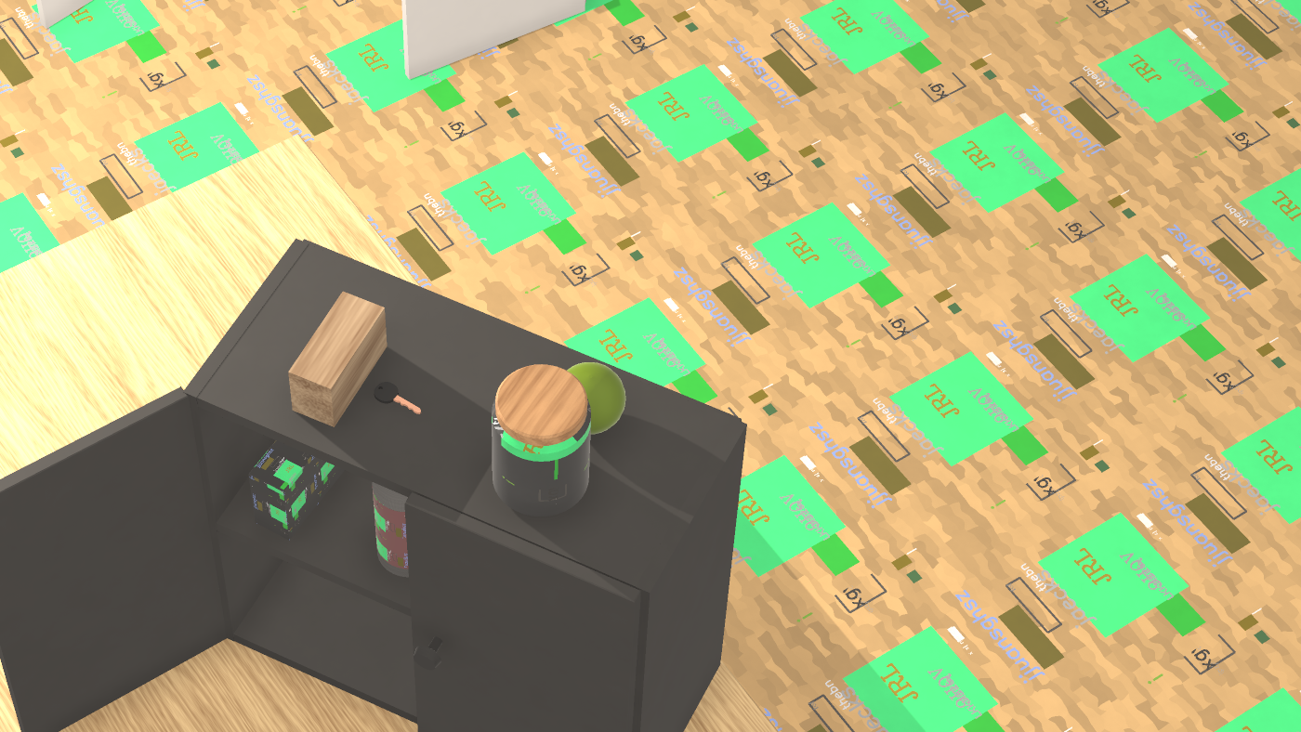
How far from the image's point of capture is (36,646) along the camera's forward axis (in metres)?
2.76

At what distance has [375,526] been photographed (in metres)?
2.73

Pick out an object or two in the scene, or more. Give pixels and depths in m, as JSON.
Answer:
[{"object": "block", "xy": [337, 359], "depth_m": 2.578}]

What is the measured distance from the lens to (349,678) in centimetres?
293.1

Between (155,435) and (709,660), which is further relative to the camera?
(709,660)

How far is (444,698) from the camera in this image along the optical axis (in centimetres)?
281.2

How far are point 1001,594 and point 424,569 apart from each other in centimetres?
136.7

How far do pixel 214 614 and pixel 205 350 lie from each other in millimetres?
395

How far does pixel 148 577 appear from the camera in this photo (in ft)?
9.17

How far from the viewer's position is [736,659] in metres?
3.73

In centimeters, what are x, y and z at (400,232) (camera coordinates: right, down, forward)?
(-37.0, -19.7, 415.0)

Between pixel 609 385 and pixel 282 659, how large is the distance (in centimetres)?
59.0

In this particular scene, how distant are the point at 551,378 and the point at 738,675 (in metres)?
1.30

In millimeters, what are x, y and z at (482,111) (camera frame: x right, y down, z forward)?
(-257, -390, 4300)

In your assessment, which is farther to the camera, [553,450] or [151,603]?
[151,603]

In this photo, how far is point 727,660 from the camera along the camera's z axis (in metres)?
3.73

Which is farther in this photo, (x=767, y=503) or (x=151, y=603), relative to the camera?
(x=767, y=503)

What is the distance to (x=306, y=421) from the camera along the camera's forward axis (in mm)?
2608
